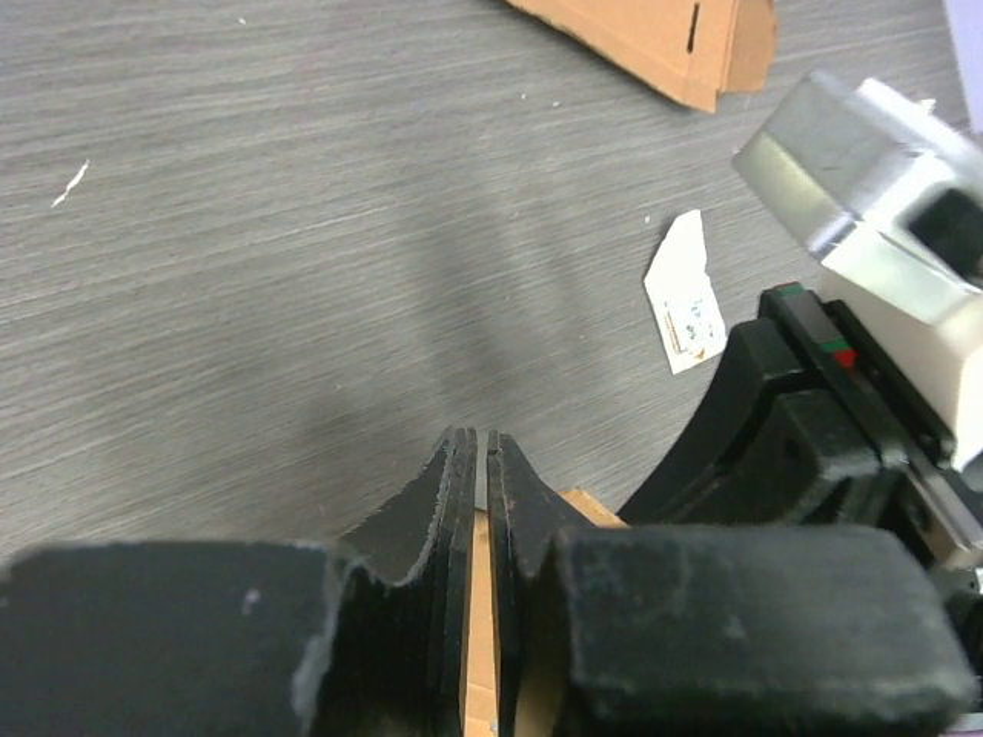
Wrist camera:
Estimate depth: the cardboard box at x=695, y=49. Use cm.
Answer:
39.6
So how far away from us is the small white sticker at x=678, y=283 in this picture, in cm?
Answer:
38.9
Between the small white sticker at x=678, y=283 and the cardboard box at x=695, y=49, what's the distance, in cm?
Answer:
15.7
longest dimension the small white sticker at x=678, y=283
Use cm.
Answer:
8.7
